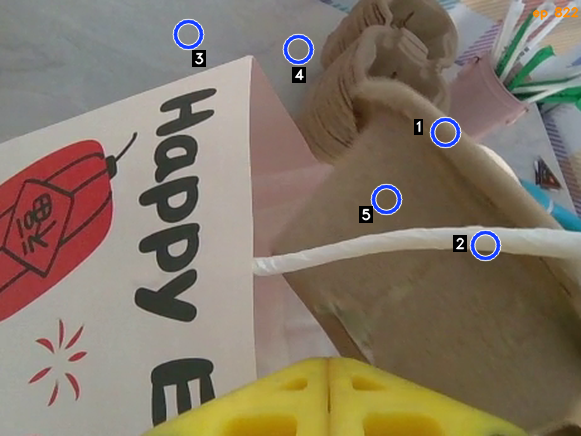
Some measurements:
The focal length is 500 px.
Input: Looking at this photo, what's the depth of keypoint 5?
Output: approx. 10.3 cm
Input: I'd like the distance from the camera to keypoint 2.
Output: approx. 8.0 cm
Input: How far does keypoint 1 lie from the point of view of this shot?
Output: approx. 9.1 cm
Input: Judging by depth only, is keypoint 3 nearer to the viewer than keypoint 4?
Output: yes
